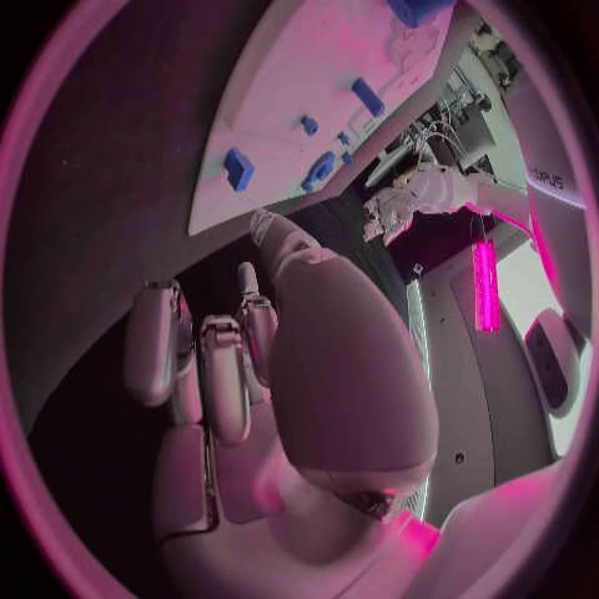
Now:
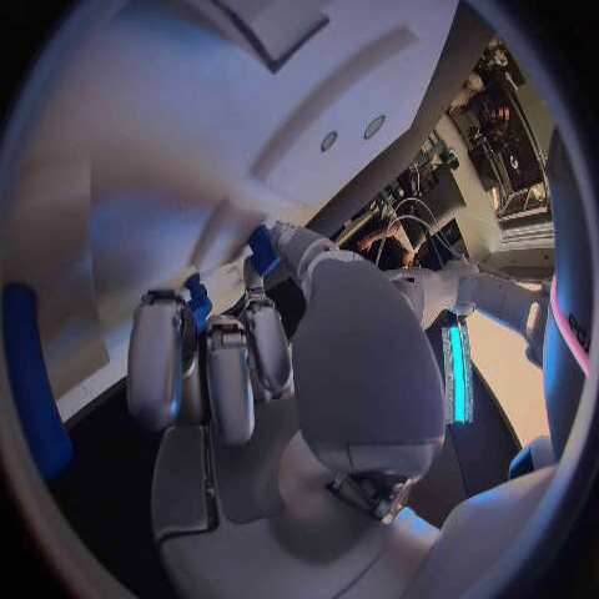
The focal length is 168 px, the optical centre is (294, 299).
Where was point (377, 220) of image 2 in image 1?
[412, 153]
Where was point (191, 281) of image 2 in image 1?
[343, 133]
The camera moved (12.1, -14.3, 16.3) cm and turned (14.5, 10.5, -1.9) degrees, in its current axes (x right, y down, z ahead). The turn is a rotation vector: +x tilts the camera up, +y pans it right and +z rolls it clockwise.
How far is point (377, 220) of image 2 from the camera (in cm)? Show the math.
Same point in image 1: (412, 153)
Lens distortion: too large to triangulate
Depth by eye ≈ 144.7 cm
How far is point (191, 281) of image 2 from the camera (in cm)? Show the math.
Same point in image 1: (343, 133)
Lens distortion: too large to triangulate
Depth by eye ≈ 11.7 cm
